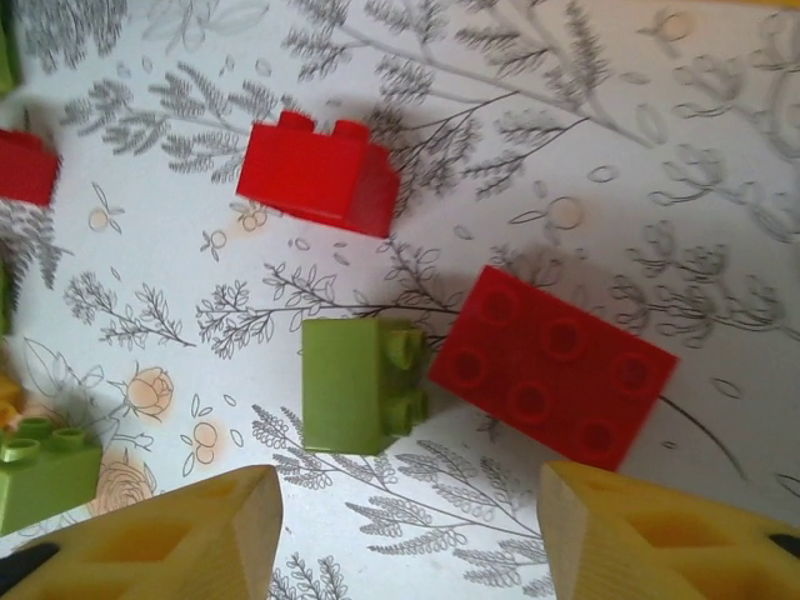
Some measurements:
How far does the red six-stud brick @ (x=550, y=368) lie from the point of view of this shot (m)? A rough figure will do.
About 0.11 m.

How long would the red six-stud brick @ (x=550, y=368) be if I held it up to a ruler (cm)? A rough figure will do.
Roughly 5 cm.

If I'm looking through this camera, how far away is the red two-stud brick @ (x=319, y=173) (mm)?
The camera is 117 mm from the red two-stud brick @ (x=319, y=173).

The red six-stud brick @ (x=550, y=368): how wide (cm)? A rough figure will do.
I'd put it at 3 cm.

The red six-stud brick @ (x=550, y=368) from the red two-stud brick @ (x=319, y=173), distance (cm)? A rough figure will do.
~7 cm

